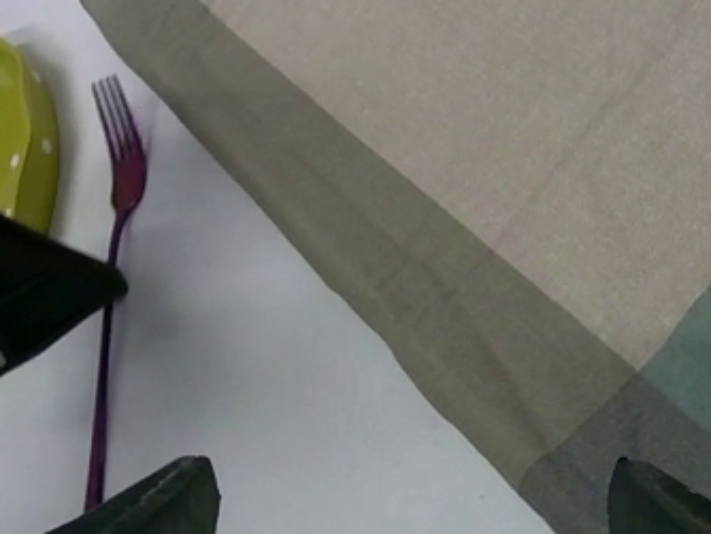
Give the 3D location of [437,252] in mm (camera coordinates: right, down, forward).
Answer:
(27, -4, 271)

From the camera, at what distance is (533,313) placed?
244mm

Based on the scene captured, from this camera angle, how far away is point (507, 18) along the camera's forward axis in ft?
0.916

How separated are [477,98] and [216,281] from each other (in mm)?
130

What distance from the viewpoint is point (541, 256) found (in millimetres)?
248

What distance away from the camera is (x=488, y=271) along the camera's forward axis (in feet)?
0.844

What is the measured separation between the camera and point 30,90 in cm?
43.5

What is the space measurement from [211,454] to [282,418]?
0.038m

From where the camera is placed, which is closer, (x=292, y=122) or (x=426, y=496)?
(x=426, y=496)

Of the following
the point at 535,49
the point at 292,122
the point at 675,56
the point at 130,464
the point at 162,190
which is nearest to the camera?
the point at 675,56

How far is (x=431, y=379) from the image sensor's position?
25.7 centimetres

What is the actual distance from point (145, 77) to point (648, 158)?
0.239 m

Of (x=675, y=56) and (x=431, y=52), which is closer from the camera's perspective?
(x=675, y=56)

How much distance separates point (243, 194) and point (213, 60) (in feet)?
0.205

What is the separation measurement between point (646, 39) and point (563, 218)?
0.185 feet

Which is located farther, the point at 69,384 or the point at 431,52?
the point at 69,384

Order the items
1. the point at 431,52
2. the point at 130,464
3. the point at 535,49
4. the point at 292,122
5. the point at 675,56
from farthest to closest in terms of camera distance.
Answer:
the point at 130,464
the point at 292,122
the point at 431,52
the point at 535,49
the point at 675,56

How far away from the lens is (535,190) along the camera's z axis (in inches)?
10.06

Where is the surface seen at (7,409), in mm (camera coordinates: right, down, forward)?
(-171, 71, 417)

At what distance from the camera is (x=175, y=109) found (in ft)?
1.217

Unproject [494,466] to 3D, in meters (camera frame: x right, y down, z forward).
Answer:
(0.040, 0.057, 0.233)

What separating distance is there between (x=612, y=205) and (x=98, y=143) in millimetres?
269

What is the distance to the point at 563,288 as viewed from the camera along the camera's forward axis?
0.791ft
